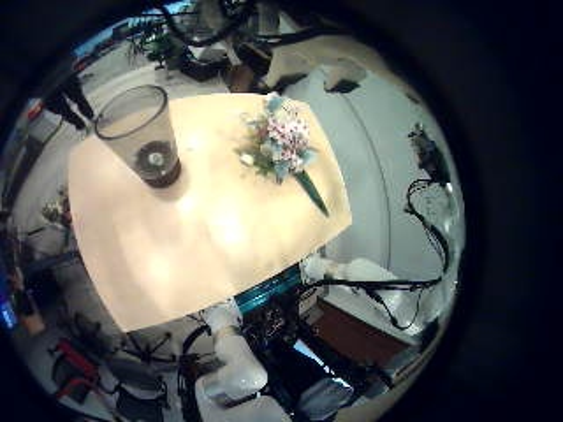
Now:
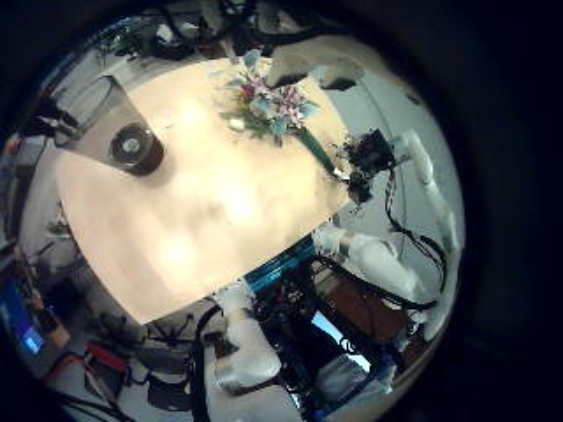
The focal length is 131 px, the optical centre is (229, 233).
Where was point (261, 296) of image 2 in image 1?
[247, 319]
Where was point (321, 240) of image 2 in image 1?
[307, 269]
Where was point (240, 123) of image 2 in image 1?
[249, 159]
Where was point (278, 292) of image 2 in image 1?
[264, 318]
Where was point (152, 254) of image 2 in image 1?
[149, 263]
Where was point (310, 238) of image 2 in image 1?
[298, 266]
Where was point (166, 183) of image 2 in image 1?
[176, 200]
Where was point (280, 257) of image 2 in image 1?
[269, 282]
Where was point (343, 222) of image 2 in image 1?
[329, 253]
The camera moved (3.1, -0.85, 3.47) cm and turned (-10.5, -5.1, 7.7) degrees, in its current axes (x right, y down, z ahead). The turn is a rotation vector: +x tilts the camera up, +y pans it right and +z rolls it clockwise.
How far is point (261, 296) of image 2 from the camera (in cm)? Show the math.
Same point in image 1: (247, 319)
Lens distortion: too large to triangulate
Depth ≈ 54.9 cm
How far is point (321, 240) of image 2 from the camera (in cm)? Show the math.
Same point in image 1: (307, 269)
Lens distortion: too large to triangulate
Depth ≈ 46.7 cm
